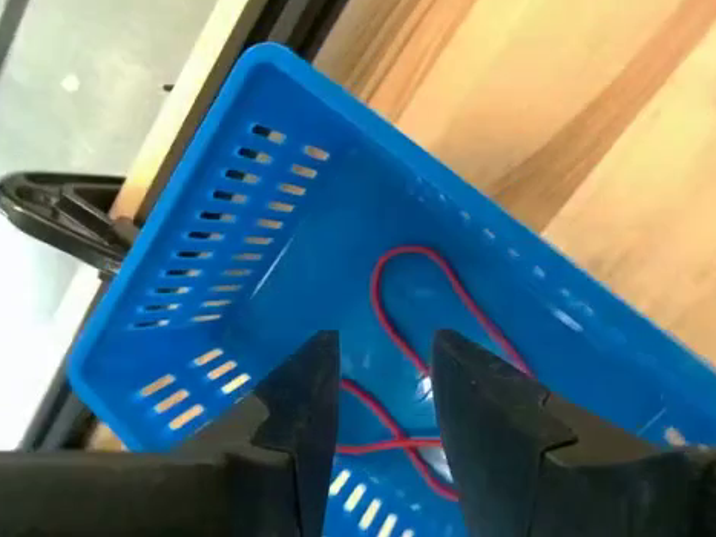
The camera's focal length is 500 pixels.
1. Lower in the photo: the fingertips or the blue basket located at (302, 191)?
In the photo, the fingertips appear lower than the blue basket located at (302, 191).
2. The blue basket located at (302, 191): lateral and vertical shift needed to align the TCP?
0.024 m to the left and 0.023 m up should do it.
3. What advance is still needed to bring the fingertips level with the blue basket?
That'd be 0.067 m.
